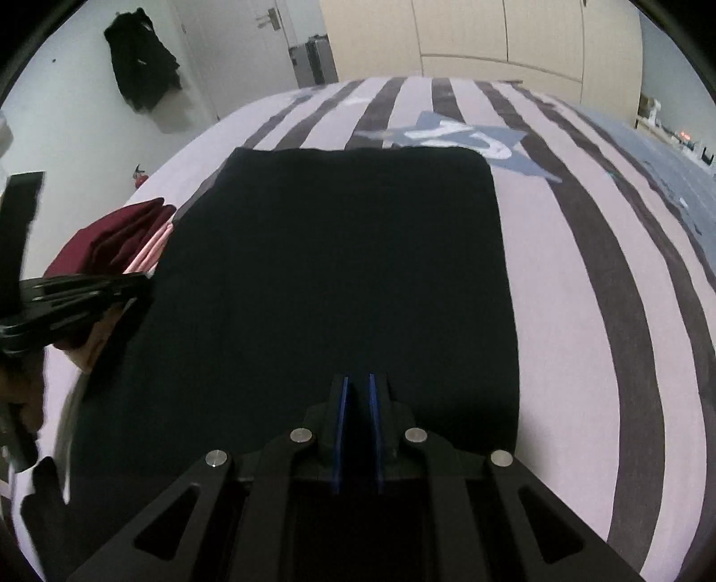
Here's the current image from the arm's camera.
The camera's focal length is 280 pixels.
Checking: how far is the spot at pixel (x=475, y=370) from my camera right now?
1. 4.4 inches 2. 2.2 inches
1
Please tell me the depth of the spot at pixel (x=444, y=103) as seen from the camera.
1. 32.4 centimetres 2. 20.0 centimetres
1
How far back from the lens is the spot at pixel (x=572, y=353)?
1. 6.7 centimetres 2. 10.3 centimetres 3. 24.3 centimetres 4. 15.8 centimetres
2
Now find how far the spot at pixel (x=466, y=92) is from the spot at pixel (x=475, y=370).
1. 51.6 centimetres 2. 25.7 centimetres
1
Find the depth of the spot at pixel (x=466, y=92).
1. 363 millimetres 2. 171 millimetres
1
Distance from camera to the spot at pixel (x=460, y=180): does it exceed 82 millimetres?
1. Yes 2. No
1
